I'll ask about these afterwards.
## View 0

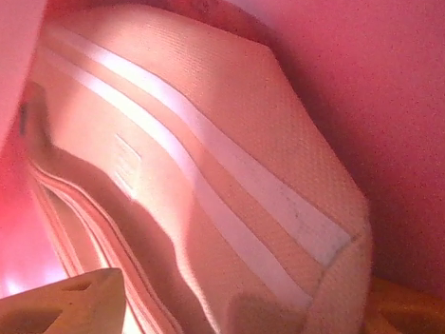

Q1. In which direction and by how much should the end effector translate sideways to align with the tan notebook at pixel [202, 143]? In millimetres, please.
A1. left: 5

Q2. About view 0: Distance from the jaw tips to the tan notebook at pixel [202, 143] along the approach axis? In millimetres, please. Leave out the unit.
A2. 8

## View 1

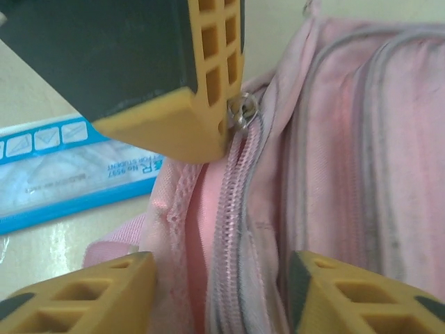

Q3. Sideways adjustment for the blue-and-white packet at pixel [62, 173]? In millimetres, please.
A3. left: 120

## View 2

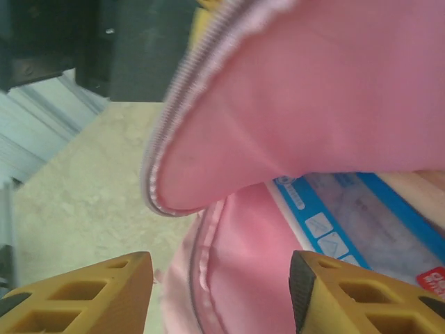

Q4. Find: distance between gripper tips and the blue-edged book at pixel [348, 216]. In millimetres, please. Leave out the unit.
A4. 153

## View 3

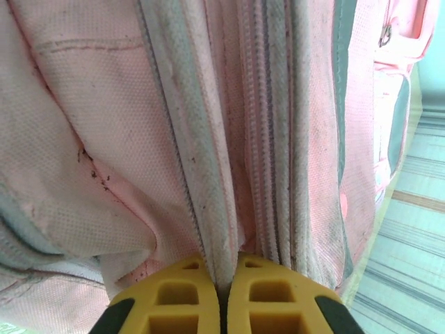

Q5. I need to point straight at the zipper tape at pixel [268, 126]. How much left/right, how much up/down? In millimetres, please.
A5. right: 12, up: 50

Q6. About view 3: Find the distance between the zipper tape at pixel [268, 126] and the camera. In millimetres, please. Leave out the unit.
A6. 72

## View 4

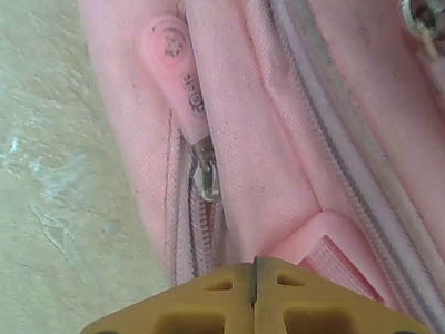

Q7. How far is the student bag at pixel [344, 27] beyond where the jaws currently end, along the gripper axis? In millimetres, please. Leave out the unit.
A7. 28

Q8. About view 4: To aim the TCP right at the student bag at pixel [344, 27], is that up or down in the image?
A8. up

